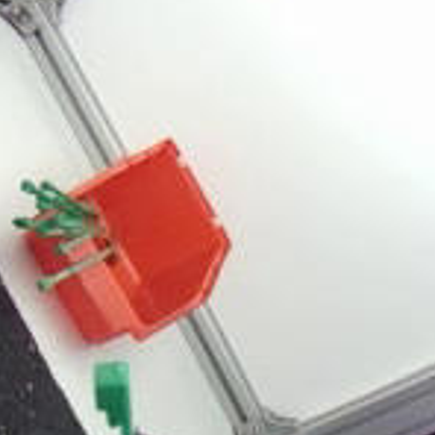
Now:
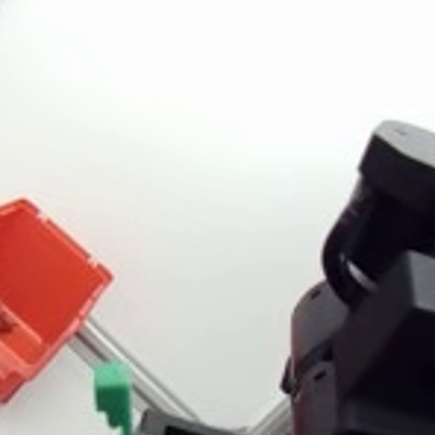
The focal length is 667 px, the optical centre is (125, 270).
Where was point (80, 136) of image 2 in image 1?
[237, 88]
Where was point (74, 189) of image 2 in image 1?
[213, 138]
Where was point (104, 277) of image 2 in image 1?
[222, 242]
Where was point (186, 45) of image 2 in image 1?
[371, 39]
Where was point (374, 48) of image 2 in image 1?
out of view
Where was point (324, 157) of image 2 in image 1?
out of view
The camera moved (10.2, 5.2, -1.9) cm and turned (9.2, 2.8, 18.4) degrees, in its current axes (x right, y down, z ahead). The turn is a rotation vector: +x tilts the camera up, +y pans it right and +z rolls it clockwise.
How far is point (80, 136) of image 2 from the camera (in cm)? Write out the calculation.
In image 1: (237, 88)
Lens distortion: too large to triangulate
Depth by eye ≈ 87.3 cm
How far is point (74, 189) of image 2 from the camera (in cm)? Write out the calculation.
In image 1: (213, 138)
Lens distortion: small
Corrected for the turn = (213, 138) rotated by (-9.2, -2.8, -18.4) degrees = (151, 230)
Disparity in x = 151 − 74 = 77 px
Pixels from centre = 151 − 125 = 26 px
Depth = (focal length × move right − pixels from centre × move ahead) / disparity = (667 × 10.2 − 26 × (-1.9)) / 77 = (6803.4 − (-49.4)) / 77 = 6852.8 / 77 = 89.0 cm
